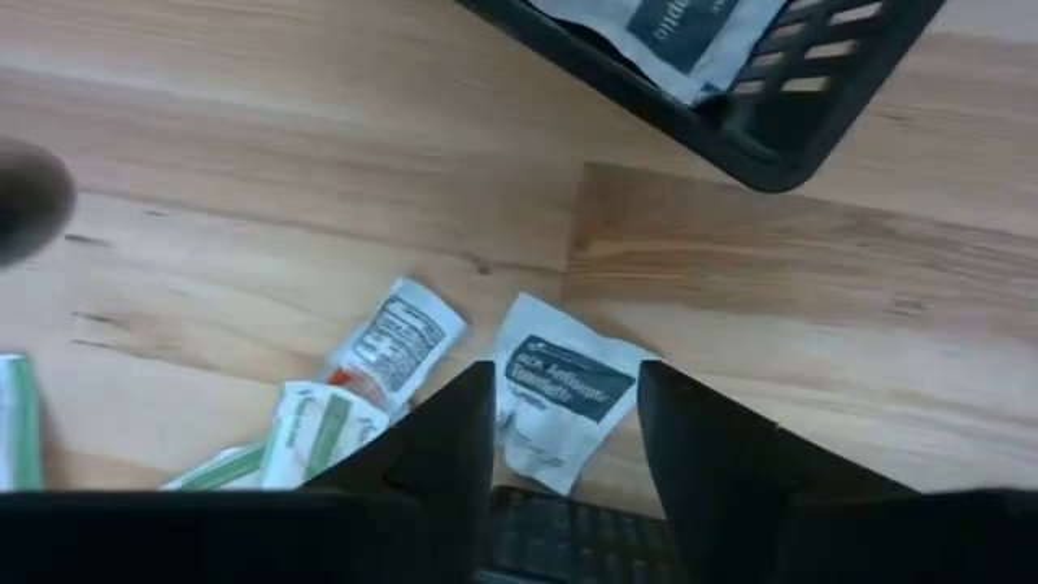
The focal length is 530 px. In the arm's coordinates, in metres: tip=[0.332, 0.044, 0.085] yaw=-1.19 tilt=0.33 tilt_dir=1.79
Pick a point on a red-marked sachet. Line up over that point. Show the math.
Red-marked sachet: pixel (390, 341)
Going straight down, the gripper lands at: (612, 314)
Error right in the image ≈ -0.066 m
Error up in the image ≈ -0.010 m
Image right, in the arm's axes = (cos(yaw), sin(yaw)) = (cos(-1.19), sin(-1.19)) = (0.372, -0.928)
Image up, in the arm's axes = (-sin(yaw), cos(yaw)) = (0.928, 0.372)
Move = error right · image right + error up · image up = -0.066 · (0.372, -0.928) + (-0.010) · (0.928, 0.372) = (-0.034, 0.058) m
Goal = tip + move = (0.332, 0.044) + (-0.034, 0.058) = (0.298, 0.102) m
Length of the move = √((-0.034)² + 0.058²) = 0.067 m
Lined up before the move (within 0.02 m)? 0.067 ≥ 0.02, so no
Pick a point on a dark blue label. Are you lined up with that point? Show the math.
Dark blue label: pixel (560, 377)
Going straight down, the gripper lands at: (612, 314)
Error right in the image ≈ -0.014 m
Error up in the image ≈ -0.020 m
Image right, in the arm's axes = (cos(yaw), sin(yaw)) = (cos(-1.19), sin(-1.19)) = (0.372, -0.928)
Image up, in the arm's axes = (-sin(yaw), cos(yaw)) = (0.928, 0.372)
Move = error right · image right + error up · image up = -0.014 · (0.372, -0.928) + (-0.020) · (0.928, 0.372) = (-0.024, 0.006) m
Goal = tip + move = (0.332, 0.044) + (-0.024, 0.006) = (0.308, 0.050) m
Length of the move = √((-0.024)² + 0.006²) = 0.025 m
Lined up (within 0.02 m)? 0.025 ≥ 0.02, so no
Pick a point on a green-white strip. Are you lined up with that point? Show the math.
Green-white strip: pixel (308, 430)
Going straight down, the gripper lands at: (612, 314)
Error right in the image ≈ -0.090 m
Error up in the image ≈ -0.039 m
Image right, in the arm's axes = (cos(yaw), sin(yaw)) = (cos(-1.19), sin(-1.19)) = (0.372, -0.928)
Image up, in the arm's axes = (-sin(yaw), cos(yaw)) = (0.928, 0.372)
Move = error right · image right + error up · image up = -0.090 · (0.372, -0.928) + (-0.039) · (0.928, 0.372) = (-0.070, 0.069) m
Goal = tip + move = (0.332, 0.044) + (-0.070, 0.069) = (0.262, 0.113) m
Length of the move = √((-0.070)² + 0.069²) = 0.098 m
Lined up (within 0.02 m)? 0.098 ≥ 0.02, so no
